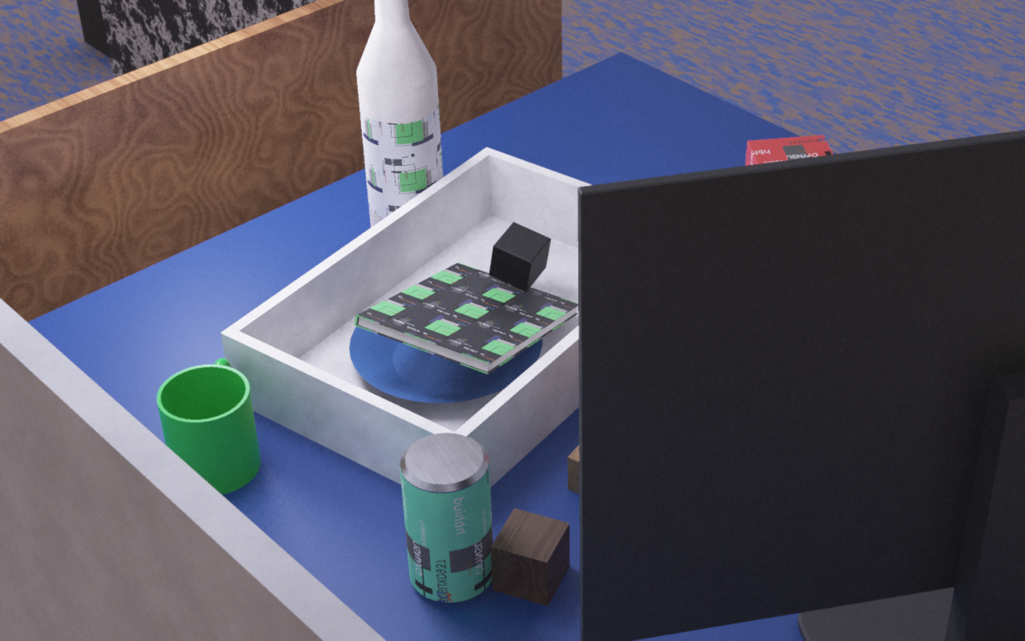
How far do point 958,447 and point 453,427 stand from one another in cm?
50.3

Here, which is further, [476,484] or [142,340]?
[142,340]

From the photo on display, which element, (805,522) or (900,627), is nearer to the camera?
(805,522)

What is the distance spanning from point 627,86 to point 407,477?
2.764 ft

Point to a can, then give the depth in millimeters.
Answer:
(448, 517), 1230 millimeters

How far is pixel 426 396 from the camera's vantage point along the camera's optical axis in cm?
146.5

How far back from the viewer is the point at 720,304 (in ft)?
3.20

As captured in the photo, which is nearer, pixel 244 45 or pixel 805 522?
pixel 805 522

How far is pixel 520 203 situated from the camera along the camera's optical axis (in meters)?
1.69

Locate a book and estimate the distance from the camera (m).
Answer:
(468, 317), 1.480 m

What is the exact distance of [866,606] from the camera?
1259mm

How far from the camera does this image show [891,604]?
126.1cm

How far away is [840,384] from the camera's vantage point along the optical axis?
3.376 feet

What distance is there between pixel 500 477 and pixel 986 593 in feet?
1.41

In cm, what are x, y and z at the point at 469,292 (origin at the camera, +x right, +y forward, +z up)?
(-3.9, 153.9, 2.6)

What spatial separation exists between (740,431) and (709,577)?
0.406ft

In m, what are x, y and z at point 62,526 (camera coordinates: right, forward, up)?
(-0.260, 0.968, -0.119)

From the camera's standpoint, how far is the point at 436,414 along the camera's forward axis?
4.814 ft

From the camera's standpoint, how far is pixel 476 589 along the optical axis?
4.210 ft
